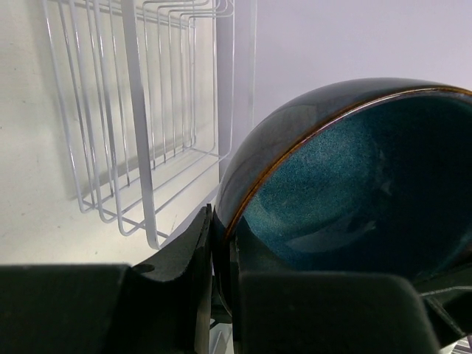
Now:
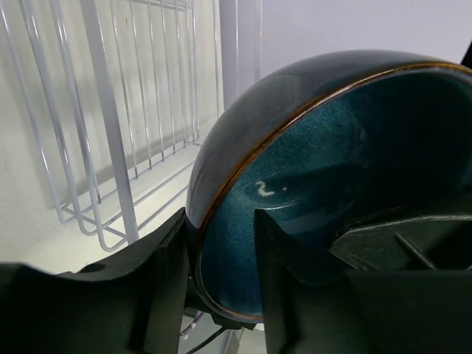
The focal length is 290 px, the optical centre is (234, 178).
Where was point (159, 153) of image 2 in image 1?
[161, 156]
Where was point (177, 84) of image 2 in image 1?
[179, 94]
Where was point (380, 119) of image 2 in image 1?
moved
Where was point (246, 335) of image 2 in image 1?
[232, 338]
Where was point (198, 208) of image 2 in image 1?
moved
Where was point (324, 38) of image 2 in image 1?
[310, 58]
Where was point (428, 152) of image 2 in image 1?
moved
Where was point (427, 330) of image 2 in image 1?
on the gripper
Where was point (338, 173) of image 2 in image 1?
moved
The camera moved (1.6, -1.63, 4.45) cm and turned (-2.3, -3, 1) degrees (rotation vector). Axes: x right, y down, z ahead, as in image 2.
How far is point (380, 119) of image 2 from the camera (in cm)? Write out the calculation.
Same point in image 1: it moved, so can't triangulate
Estimated depth ≈ 15.6 cm
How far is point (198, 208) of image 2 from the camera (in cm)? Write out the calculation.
Same point in image 1: it moved, so can't triangulate
Estimated depth ≈ 11.1 cm
